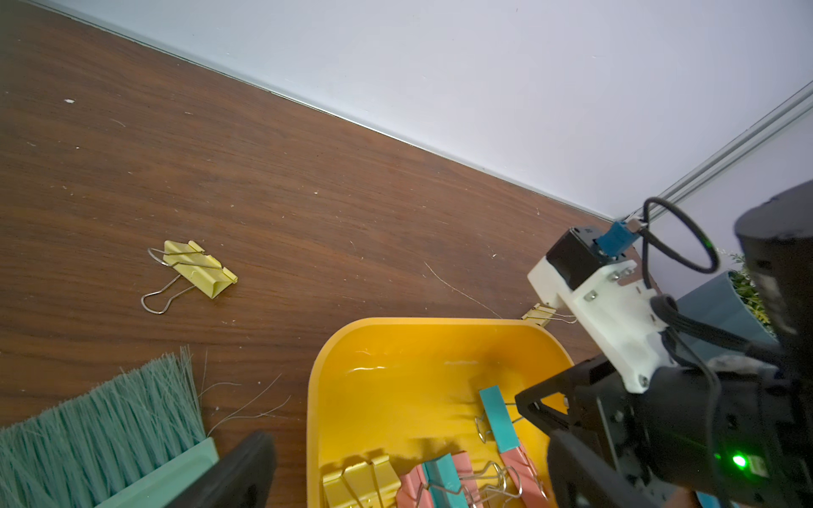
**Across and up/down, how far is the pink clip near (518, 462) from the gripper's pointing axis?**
0.102 metres right, then 0.174 metres down.

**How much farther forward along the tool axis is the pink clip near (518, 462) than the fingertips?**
Around 0.097 metres.

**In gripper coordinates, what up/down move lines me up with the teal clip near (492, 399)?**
0.141 metres down.

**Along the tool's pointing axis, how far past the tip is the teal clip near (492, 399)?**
Around 0.135 metres.

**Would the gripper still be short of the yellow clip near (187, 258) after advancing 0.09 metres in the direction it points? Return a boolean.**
True

